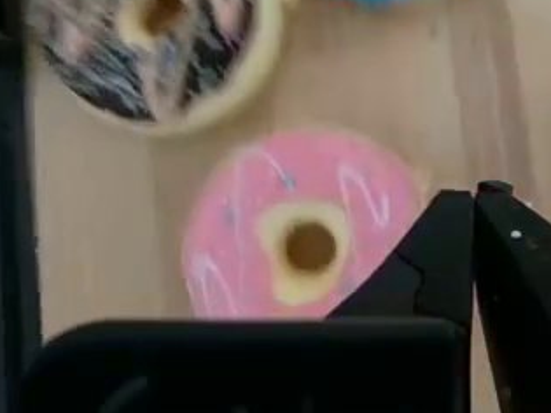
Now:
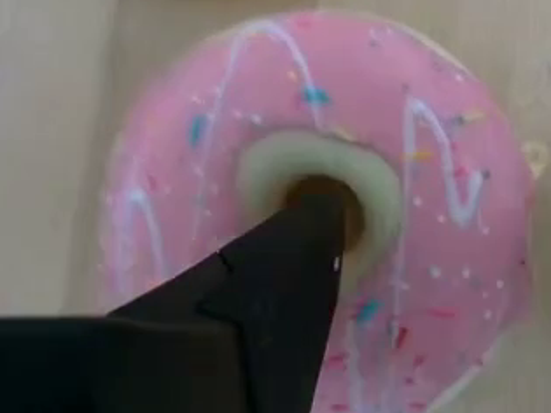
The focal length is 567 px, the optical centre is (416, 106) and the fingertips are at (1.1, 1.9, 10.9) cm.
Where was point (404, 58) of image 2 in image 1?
[332, 145]
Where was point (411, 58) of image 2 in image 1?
[336, 144]
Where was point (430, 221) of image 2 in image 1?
[366, 229]
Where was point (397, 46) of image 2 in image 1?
[327, 140]
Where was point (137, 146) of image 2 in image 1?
[197, 235]
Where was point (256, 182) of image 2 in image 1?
[269, 238]
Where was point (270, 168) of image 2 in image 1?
[275, 228]
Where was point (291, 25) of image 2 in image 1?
[264, 145]
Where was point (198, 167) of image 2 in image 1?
[236, 236]
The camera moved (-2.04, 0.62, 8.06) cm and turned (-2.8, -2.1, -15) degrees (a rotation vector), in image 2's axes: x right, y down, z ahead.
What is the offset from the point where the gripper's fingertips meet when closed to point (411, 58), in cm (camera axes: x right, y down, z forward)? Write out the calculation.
In image 1: (336, 144)
Lens distortion: small
With the camera's turn undone = (336, 144) rotated by (2.8, 2.1, 15) degrees = (353, 97)
Shift in x = 353 - 411 = -58 px
Pixels from centre = 353 - 416 = -63 px
Depth = (focal length * move right - pixels from centre * move ahead) / shift = (567 * (-2.04) - (-63) * 8.06) / (-58) = (-1156.68 - (-507.78)) / (-58) = -648.9 / (-58) = 11.2 cm
Right of the camera = (x - centre x) * depth / focal length = (411 - 416) * 11.2 / 567 = -0.1 cm
Down from the camera = (y - centre y) * depth / focal length = (58 - 106) * 11.2 / 567 = -0.9 cm
Offset = (right, down, depth) - fingertips = (-0.1, -0.9, 11.2) - (1.1, 1.9, 10.9) = (-1.2, -2.8, 0.3) cm
Between the fingers? no
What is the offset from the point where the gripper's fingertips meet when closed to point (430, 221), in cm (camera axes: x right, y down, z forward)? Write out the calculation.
In image 1: (366, 229)
Lens distortion: small
With the camera's turn undone = (366, 229) rotated by (2.8, 2.1, 15) degrees = (361, 186)
Shift in x = 361 - 430 = -69 px
Pixels from centre = 361 - 416 = -55 px
Depth = (focal length * move right - pixels from centre * move ahead) / shift = (567 * (-2.04) - (-55) * 8.06) / (-69) = (-1156.68 - (-443.3)) / (-69) = -713.38 / (-69) = 10.3 cm
Right of the camera = (x - centre x) * depth / focal length = (430 - 416) * 10.3 / 567 = 0.3 cm
Down from the camera = (y - centre y) * depth / focal length = (221 - 106) * 10.3 / 567 = 2.1 cm
Offset = (right, down, depth) - fingertips = (0.3, 2.1, 10.3) - (1.1, 1.9, 10.9) = (-0.8, 0.2, -0.6) cm
Between the fingers? yes
